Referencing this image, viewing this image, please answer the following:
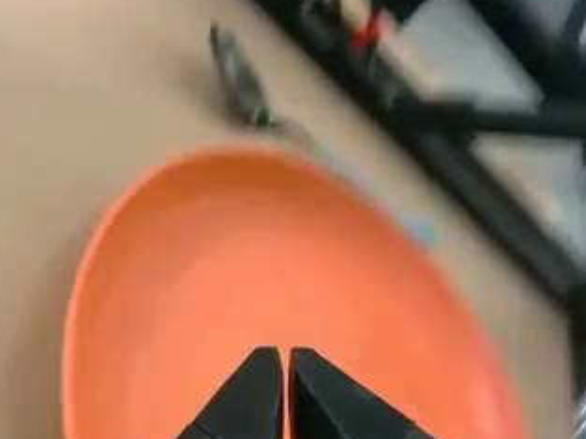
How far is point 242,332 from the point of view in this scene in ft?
0.883

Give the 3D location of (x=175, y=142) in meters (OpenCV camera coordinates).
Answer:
(-0.060, -0.039, 0.306)

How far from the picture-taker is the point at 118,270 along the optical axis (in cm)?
22.9

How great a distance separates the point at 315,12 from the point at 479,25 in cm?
32.1

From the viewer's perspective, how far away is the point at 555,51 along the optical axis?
0.664 metres

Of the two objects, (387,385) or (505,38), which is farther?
(505,38)

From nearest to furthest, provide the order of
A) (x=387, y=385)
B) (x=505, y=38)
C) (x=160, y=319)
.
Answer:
(x=160, y=319), (x=387, y=385), (x=505, y=38)

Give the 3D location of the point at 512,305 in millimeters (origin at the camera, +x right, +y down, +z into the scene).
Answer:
(163, 66, 465)

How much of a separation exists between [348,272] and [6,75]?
196mm

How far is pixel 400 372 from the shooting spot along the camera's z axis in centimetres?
32.1

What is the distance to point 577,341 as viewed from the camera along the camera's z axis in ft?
1.616

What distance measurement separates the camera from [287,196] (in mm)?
314

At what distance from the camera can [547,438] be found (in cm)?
40.1

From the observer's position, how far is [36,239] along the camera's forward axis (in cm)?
22.3

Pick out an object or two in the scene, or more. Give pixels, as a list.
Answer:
- plate [279,337]

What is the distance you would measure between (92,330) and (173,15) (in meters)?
0.223

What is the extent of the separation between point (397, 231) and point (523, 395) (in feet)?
0.535

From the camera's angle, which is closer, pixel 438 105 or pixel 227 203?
pixel 227 203
